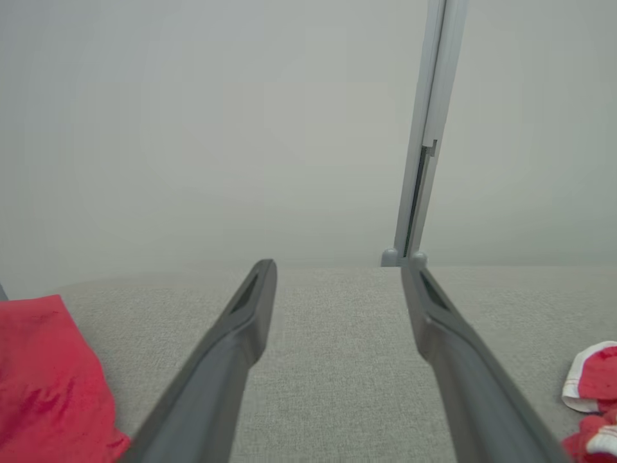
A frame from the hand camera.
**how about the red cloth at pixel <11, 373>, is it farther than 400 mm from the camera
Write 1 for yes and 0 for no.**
0

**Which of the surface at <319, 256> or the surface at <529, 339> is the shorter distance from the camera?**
The surface at <529, 339>.

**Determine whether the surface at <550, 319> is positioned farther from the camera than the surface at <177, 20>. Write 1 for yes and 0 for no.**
0

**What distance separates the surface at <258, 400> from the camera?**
244 mm.

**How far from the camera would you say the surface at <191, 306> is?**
366 mm.

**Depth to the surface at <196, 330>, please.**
323 mm.

